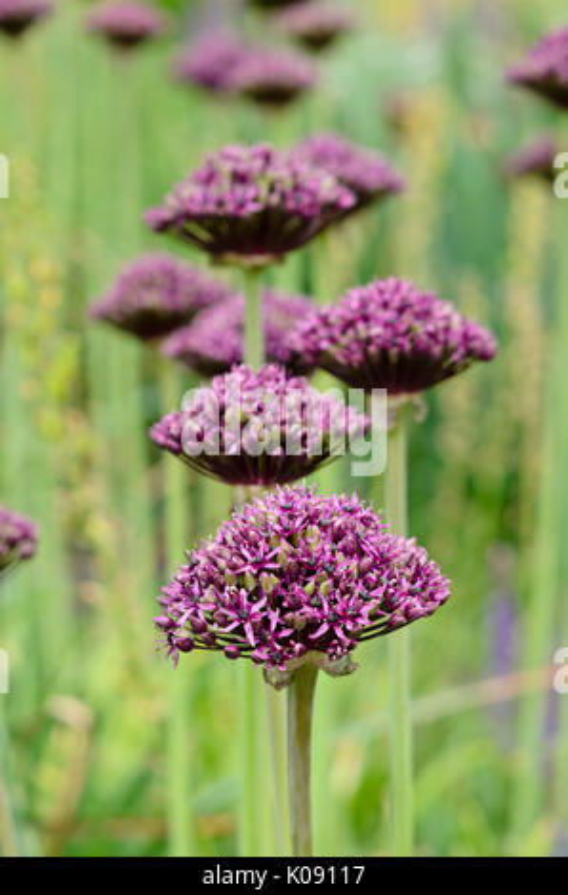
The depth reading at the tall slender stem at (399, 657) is 55.6 cm.
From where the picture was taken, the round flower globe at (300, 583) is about 46.8 cm away.
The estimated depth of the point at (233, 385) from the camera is 54.7 cm.
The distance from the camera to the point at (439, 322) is 57.2 cm.
